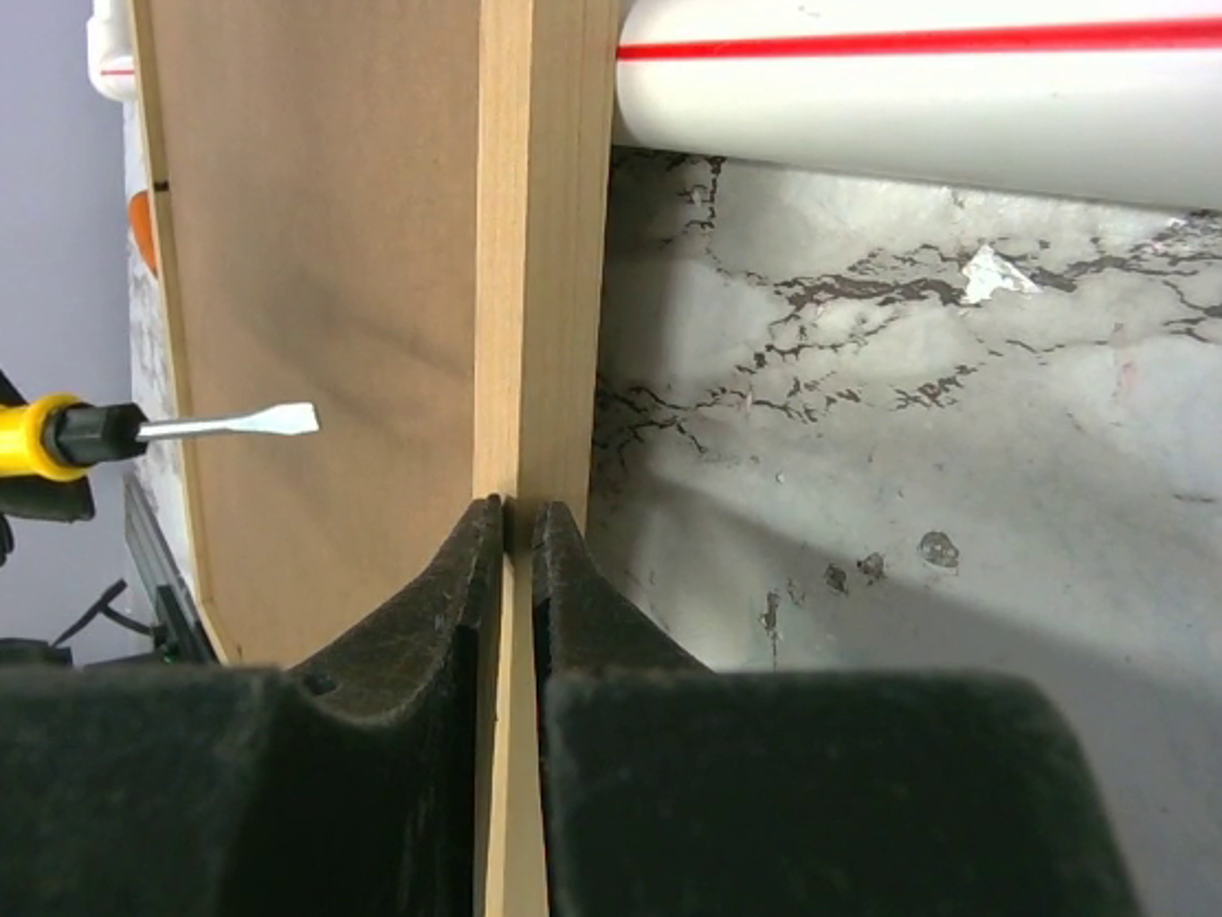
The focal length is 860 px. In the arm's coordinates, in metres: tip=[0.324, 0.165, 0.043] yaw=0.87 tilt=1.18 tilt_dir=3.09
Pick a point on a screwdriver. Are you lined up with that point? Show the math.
Screwdriver: at (53, 438)
Going straight down, the gripper lands at: (527, 519)
Gap right in the image ≈ -0.082 m
Gap up in the image ≈ 0.013 m
Image right, in the arm's axes = (cos(yaw), sin(yaw)) = (cos(0.87), sin(0.87)) = (0.645, 0.764)
Image up, in the arm's axes = (-sin(yaw), cos(yaw)) = (-0.764, 0.645)
Move = gap right × image right + gap up × image up = -0.082 × (0.645, 0.764) + 0.013 × (-0.764, 0.645) = (-0.063, -0.054) m
Goal = tip + move = (0.324, 0.165) + (-0.063, -0.054) = (0.261, 0.111) m
Distance to move = √((-0.063)² + (-0.054)²) = 0.083 m
Lined up (within 0.02 m)? 0.083 ≥ 0.02, so no
